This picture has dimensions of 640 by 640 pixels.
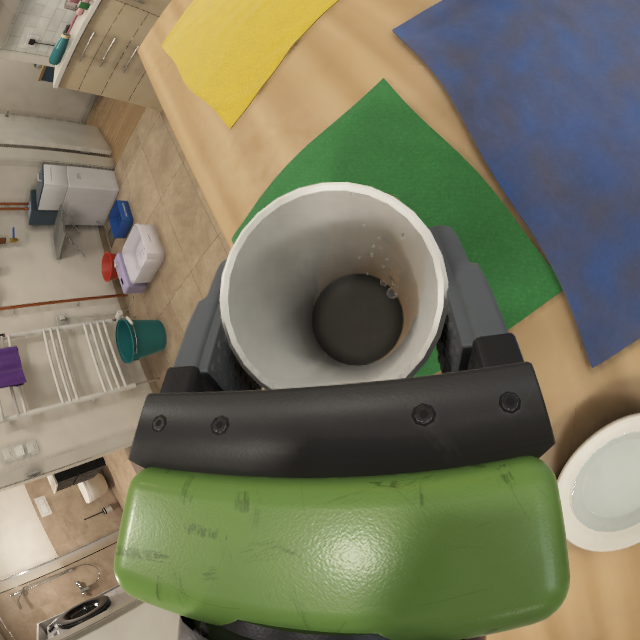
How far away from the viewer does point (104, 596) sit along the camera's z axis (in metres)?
1.38

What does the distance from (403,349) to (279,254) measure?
62 millimetres

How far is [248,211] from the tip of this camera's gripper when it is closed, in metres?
0.20

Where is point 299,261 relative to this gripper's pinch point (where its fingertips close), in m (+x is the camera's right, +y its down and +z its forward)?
(-0.017, -0.009, 0.013)

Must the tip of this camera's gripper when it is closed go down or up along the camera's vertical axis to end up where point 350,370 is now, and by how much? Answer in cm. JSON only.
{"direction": "down", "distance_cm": 4.1}

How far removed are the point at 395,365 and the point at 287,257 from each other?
2.38 inches

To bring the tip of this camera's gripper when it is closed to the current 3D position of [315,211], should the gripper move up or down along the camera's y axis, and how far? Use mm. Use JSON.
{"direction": "up", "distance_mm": 21}

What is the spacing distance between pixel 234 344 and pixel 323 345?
9.3cm

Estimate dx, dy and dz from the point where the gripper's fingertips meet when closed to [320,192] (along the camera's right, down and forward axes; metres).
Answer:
(-0.008, -0.024, -0.030)

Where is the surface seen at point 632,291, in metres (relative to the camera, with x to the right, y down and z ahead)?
(0.186, -0.017, 0.135)

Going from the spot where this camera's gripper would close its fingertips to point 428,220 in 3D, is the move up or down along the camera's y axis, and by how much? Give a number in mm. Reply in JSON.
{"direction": "up", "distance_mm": 49}

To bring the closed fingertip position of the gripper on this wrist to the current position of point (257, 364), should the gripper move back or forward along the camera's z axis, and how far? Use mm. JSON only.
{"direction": "back", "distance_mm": 28}

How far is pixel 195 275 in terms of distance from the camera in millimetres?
1720

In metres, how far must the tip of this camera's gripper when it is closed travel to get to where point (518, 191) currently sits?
0.13

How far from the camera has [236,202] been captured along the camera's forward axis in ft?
0.98

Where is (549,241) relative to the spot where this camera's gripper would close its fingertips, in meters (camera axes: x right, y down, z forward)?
(0.128, -0.030, 0.031)

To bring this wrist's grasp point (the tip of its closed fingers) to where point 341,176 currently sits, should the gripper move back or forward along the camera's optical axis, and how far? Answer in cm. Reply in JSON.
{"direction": "forward", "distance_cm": 10.5}

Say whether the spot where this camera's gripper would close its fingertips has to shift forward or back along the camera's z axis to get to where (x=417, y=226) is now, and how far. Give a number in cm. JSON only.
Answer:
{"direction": "back", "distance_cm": 3.9}

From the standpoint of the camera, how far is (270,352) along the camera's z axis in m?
0.12

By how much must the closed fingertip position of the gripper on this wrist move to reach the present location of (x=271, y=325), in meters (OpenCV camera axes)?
(-0.027, 0.019, 0.003)
